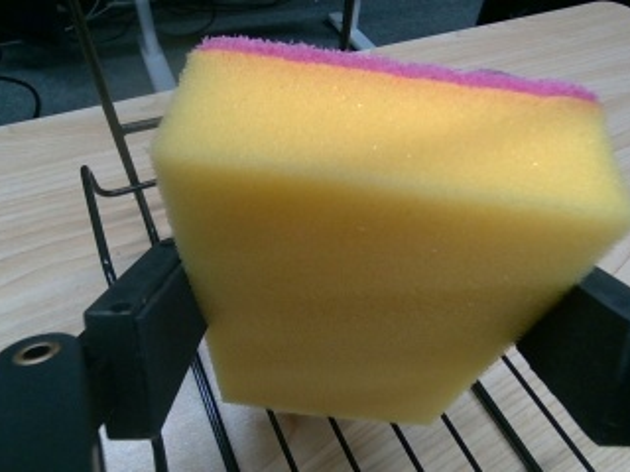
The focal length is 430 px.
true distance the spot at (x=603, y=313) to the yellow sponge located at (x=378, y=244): 4 cm
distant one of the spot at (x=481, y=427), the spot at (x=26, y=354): the spot at (x=481, y=427)
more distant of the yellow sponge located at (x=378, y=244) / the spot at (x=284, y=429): the spot at (x=284, y=429)
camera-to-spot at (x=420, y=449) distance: 17 cm
